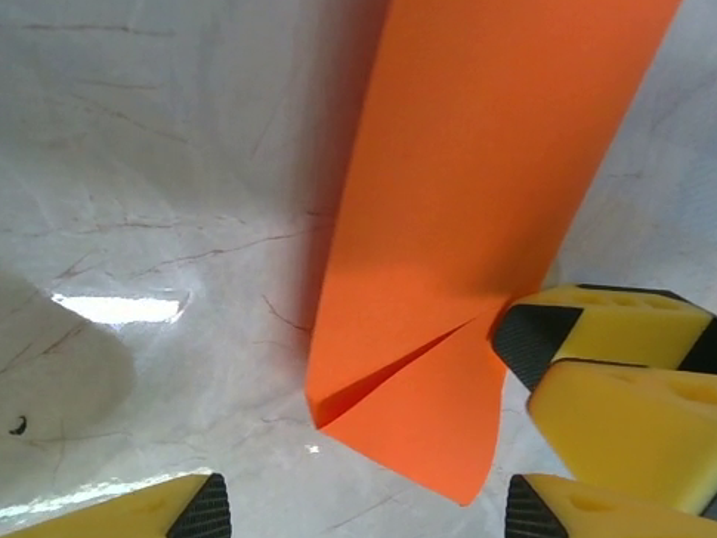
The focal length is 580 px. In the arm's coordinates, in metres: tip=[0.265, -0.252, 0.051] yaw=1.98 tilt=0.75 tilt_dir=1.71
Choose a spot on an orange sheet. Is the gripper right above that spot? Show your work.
Orange sheet: at (522, 34)
Spot straight below the gripper: (247, 386)
Error right in the image ≈ 0.067 m
Error up in the image ≈ 0.056 m
Image right, in the arm's axes = (cos(yaw), sin(yaw)) = (cos(1.98), sin(1.98)) = (-0.398, 0.917)
Image up, in the arm's axes = (-sin(yaw), cos(yaw)) = (-0.917, -0.398)
Move = error right × image right + error up × image up = 0.067 × (-0.398, 0.917) + 0.056 × (-0.917, -0.398) = (-0.078, 0.039) m
Target = tip + move = (0.265, -0.252) + (-0.078, 0.039) = (0.187, -0.213) m
Length of the move = √((-0.078)² + 0.039²) = 0.087 m
Lined up (within 0.02 m)? 0.087 ≥ 0.02, so no
